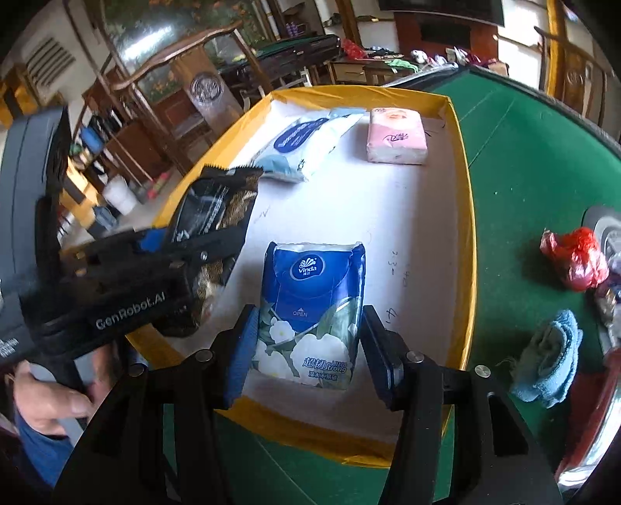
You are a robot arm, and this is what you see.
Operator: what depth is the spot at pixel <107, 291> at
(Unit: mm) No need to be exact. Leave out the unit.
Robot: 62
Operator: The spot at pixel <455, 152> is how far from the camera, in mm? No need to be exact. Leave out the unit.
Robot: 175
Operator: The spot at pixel <453, 310> — depth, in mm? No need to be exact. Leave out the unit.
Robot: 122
Operator: Checking: how far is the spot at pixel <130, 121> from my camera right now, in mm? No need to be exact. Leave out the unit.
Robot: 1849
Operator: From the camera, how far is the spot at pixel <229, 438>, in mm? No need to be exact. Leave out the unit.
Robot: 117
Operator: Tell me whether the spot at pixel <362, 374> is closer to the camera than the spot at pixel <359, 212>.
Robot: Yes
